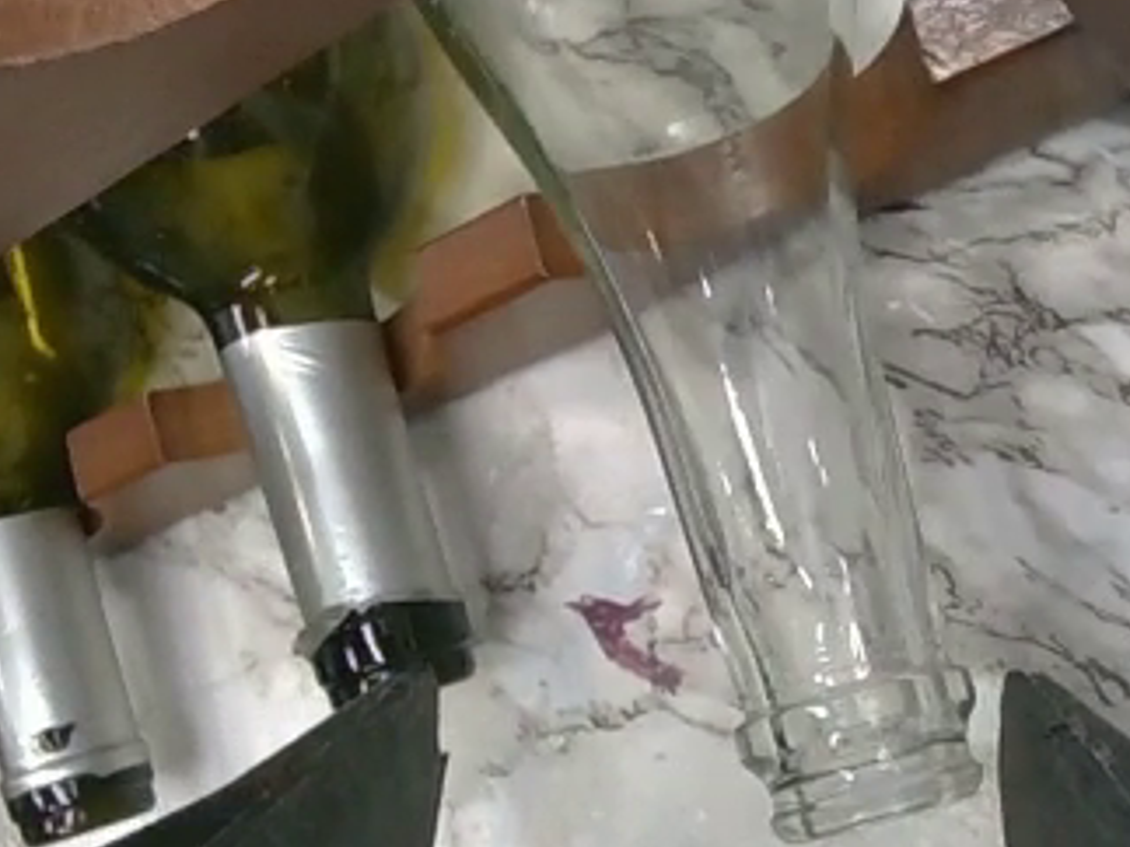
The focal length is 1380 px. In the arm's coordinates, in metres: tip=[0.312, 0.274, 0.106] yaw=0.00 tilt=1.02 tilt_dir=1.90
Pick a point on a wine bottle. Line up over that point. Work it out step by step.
Wine bottle: at (753, 432)
Going straight down, the gripper lands at: (848, 692)
Gap right in the picture ≈ -0.014 m
Gap up in the picture ≈ 0.035 m
Picture right, in the arm's axes = (cos(yaw), sin(yaw)) = (cos(0.00), sin(0.00)) = (1.000, 0.000)
Picture up, in the arm's axes = (-sin(yaw), cos(yaw)) = (0.000, 1.000)
Move = gap right * picture right + gap up * picture up = -0.014 * (1.000, 0.000) + 0.035 * (0.000, 1.000) = (-0.014, 0.035) m
Goal = tip + move = (0.312, 0.274) + (-0.014, 0.035) = (0.298, 0.309) m
Length of the move = sqrt((-0.014)^2 + 0.035^2) = 0.038 m
Lined up before moving (within 0.02 m)? 0.038 >= 0.02, so no
